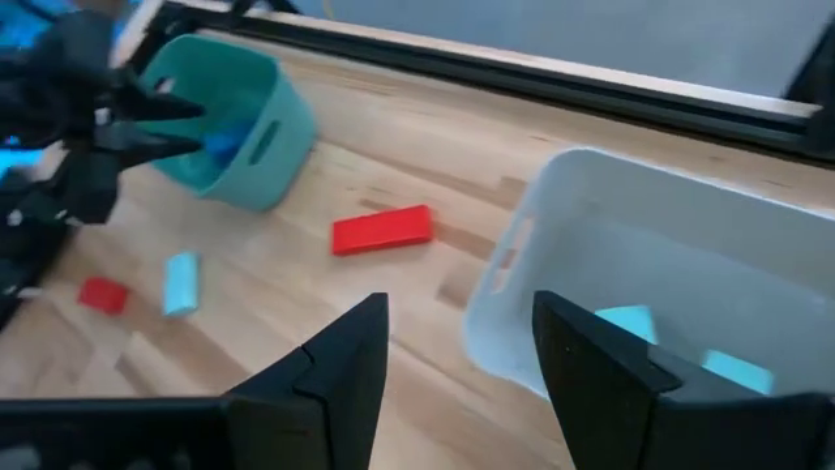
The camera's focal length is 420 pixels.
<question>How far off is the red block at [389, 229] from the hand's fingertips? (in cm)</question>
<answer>Looks like 25.2 centimetres.</answer>
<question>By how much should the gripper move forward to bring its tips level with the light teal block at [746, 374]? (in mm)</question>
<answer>The light teal block at [746, 374]: 87 millimetres.</answer>
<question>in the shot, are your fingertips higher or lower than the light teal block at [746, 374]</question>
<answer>The fingertips are higher in the shot.</answer>
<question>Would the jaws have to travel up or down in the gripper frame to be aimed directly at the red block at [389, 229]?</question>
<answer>To aim directly at the red block at [389, 229], the end effector must shift, in its own frame, down.</answer>
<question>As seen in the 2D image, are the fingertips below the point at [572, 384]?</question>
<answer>No.</answer>
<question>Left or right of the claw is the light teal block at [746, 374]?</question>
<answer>Hmm, right.</answer>
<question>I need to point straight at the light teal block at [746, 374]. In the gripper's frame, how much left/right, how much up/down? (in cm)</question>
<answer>It's 16.0 centimetres to the right and 9.1 centimetres down.</answer>
